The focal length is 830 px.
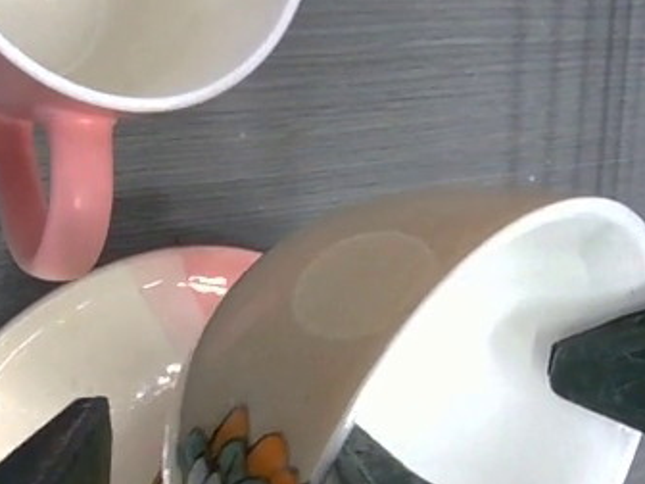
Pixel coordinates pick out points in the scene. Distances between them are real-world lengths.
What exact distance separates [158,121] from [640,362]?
164 mm

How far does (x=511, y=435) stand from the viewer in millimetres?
204

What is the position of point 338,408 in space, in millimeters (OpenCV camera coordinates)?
(2, 23, 114)

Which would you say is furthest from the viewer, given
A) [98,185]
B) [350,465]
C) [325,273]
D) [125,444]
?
[125,444]

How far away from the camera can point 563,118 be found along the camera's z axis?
37.1cm

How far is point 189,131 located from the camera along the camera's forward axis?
27.6cm

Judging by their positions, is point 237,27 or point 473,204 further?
point 237,27

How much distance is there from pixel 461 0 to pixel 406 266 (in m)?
0.233

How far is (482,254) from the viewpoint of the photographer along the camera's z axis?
12.5 centimetres

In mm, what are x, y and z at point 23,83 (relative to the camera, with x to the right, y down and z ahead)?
(-57, -30, 154)

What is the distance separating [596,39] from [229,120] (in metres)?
0.180

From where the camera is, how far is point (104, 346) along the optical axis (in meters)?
0.251

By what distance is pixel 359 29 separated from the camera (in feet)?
1.022

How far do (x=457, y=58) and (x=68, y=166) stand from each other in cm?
20.7

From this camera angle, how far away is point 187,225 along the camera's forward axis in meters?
0.277

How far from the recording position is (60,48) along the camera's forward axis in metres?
0.250

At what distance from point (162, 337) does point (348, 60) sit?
0.400ft

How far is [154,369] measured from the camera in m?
0.264

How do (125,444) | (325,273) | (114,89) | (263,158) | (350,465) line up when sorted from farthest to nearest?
1. (263,158)
2. (125,444)
3. (114,89)
4. (325,273)
5. (350,465)

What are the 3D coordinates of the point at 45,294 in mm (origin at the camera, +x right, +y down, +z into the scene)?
(-87, 16, 252)

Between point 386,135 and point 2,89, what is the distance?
0.178 meters

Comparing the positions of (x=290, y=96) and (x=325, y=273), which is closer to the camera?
(x=325, y=273)

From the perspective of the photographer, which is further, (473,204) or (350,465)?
(473,204)
